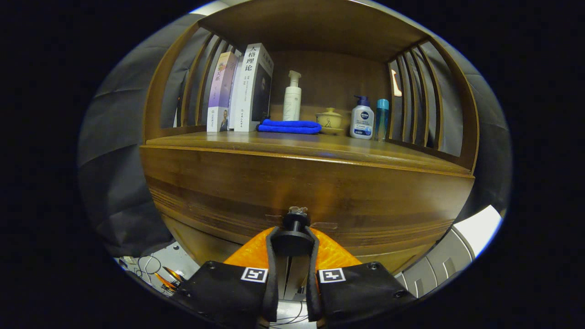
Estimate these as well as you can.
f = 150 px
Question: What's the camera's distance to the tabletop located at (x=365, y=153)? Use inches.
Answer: The depth is 4.8 inches.

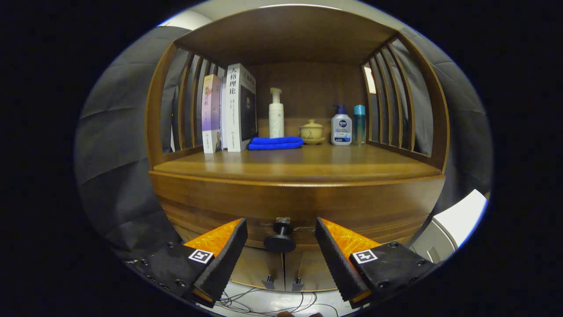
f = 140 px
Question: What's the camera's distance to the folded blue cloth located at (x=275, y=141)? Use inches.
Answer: The depth is 13.7 inches.

